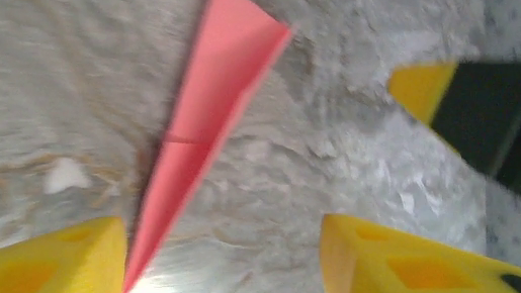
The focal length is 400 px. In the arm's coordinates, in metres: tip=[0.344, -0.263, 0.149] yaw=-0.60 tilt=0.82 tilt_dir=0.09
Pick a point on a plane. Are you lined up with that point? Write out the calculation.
Plane: at (210, 99)
Going straight down, the gripper lands at: (51, 167)
Gap right in the image ≈ 0.098 m
Gap up in the image ≈ 0.034 m
Image right, in the arm's axes = (cos(yaw), sin(yaw)) = (cos(-0.60), sin(-0.60)) = (0.825, -0.565)
Image up, in the arm's axes = (-sin(yaw), cos(yaw)) = (0.565, 0.825)
Move = gap right × image right + gap up × image up = 0.098 × (0.825, -0.565) + 0.034 × (0.565, 0.825) = (0.100, -0.027) m
Target = tip + move = (0.344, -0.263) + (0.100, -0.027) = (0.444, -0.290) m
Distance to move = √(0.100² + (-0.027)²) = 0.104 m
Lined up (within 0.02 m)? 0.104 ≥ 0.02, so no
